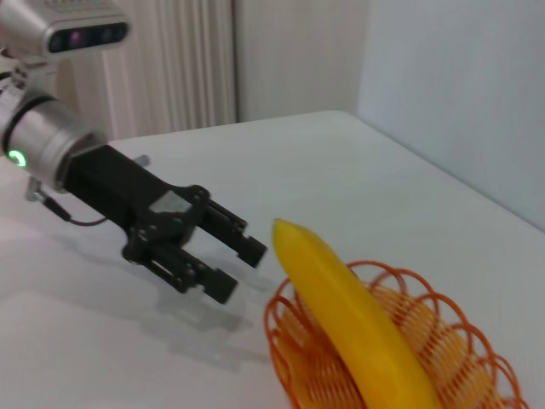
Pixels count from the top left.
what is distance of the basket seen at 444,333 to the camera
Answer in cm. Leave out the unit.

33.0

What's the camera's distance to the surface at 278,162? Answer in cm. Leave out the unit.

62.1

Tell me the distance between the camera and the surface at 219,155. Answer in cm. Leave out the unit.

63.8

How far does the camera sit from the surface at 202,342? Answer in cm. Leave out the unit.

35.9

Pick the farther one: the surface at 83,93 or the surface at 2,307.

surface at 83,93

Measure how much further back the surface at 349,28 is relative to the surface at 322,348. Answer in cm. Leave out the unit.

52.7

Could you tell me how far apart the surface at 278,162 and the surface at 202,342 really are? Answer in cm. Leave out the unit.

30.5

